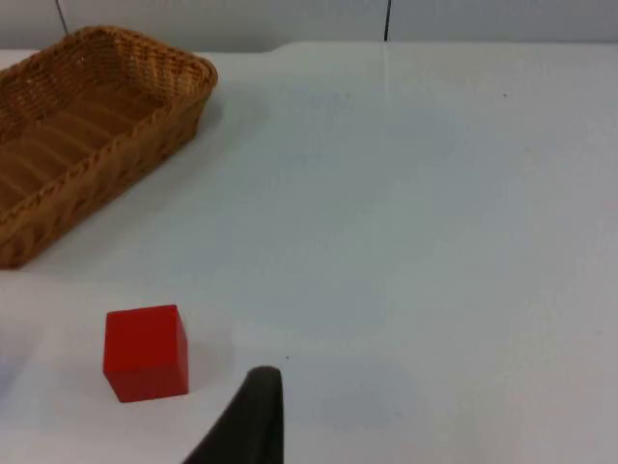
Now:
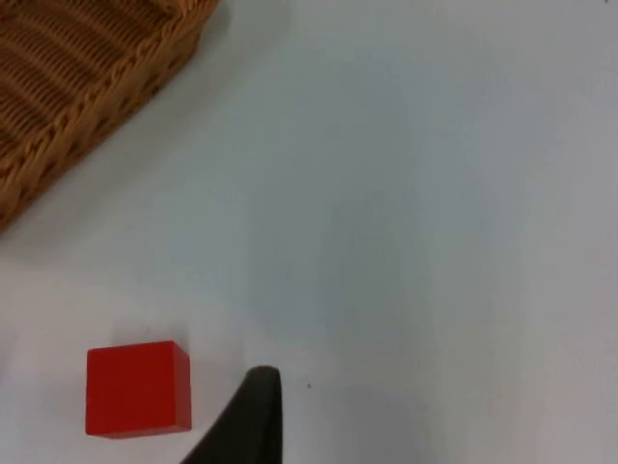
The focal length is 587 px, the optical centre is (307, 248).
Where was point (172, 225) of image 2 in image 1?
[175, 247]
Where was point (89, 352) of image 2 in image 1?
[108, 314]
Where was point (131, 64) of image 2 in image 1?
[148, 123]
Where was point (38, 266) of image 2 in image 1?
[63, 280]
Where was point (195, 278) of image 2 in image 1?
[194, 283]
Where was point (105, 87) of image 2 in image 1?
[128, 137]
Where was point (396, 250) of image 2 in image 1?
[358, 257]
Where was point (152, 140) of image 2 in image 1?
[160, 191]
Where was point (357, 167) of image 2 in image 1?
[325, 203]
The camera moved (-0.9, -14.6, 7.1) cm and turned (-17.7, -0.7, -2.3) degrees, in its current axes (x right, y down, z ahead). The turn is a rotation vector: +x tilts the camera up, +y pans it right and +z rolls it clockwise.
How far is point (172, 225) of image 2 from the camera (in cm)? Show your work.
In image 1: (175, 247)
Lens distortion: small
Corrected for the turn = (175, 247) rotated by (17.7, 0.7, 2.3) degrees = (180, 54)
Shift in y = 54 - 225 = -171 px
Pixels from centre = 54 - 248 = -194 px
Depth = (focal length * move down - pixels from centre * move ahead) / shift = (587 * (-14.6) - (-194) * 7.1) / (-171) = (-8570.2 - (-1377.4)) / (-171) = -7192.8 / (-171) = 42.1 cm
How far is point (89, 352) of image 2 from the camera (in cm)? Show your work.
In image 1: (108, 314)
Lens distortion: small
Corrected for the turn = (108, 314) rotated by (17.7, 0.7, 2.3) degrees = (114, 123)
Shift in y = 123 - 352 = -229 px
Pixels from centre = 123 - 248 = -125 px
Depth = (focal length * move down - pixels from centre * move ahead) / shift = (587 * (-14.6) - (-125) * 7.1) / (-229) = (-8570.2 - (-887.5)) / (-229) = -7682.7 / (-229) = 33.5 cm
